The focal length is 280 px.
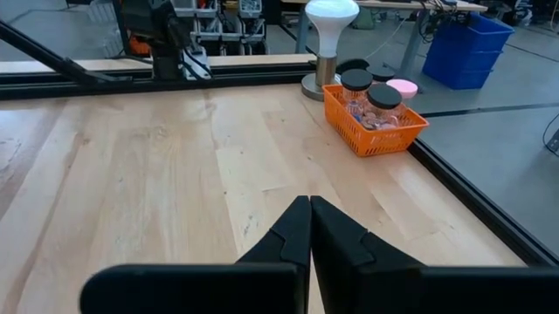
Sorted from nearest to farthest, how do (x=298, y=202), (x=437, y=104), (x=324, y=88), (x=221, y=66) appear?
(x=298, y=202), (x=324, y=88), (x=221, y=66), (x=437, y=104)

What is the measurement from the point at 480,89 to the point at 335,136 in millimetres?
3242

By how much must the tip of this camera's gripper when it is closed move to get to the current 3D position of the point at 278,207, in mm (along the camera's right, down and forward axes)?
(-14, 41, 235)

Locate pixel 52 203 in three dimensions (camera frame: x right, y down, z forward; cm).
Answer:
(-26.1, 5.2, 32.0)

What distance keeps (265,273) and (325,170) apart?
376 mm

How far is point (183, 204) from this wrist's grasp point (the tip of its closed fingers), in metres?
0.26

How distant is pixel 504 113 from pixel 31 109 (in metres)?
3.22

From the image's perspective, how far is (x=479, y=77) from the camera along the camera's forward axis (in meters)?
2.82

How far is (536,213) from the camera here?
1583 mm

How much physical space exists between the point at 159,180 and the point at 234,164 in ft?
0.33

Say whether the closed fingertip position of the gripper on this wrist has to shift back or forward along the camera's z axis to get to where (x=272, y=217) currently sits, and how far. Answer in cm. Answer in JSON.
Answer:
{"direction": "forward", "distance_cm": 22.1}

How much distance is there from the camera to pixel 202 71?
580 millimetres

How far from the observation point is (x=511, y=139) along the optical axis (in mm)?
2199

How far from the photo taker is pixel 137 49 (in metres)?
2.27

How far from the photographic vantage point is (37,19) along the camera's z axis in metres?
3.33

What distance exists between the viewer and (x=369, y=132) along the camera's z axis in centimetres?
39.9

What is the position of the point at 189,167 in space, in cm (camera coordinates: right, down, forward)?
(-12.7, 1.2, 38.8)

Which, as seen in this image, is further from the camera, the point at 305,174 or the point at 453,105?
the point at 453,105

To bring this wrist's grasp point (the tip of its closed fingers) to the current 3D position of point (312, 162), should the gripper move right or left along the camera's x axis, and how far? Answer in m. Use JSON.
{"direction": "right", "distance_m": 0.035}

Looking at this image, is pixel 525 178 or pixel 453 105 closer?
pixel 525 178

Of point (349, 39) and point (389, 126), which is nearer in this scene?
point (389, 126)

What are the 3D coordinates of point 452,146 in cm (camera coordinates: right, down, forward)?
(125.6, -8.1, 205.8)

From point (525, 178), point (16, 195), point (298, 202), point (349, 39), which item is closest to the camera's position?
point (298, 202)

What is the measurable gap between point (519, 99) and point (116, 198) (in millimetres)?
3628

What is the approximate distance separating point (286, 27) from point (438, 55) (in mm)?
1724

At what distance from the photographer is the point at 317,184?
0.38m

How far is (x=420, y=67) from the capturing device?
325.9 cm
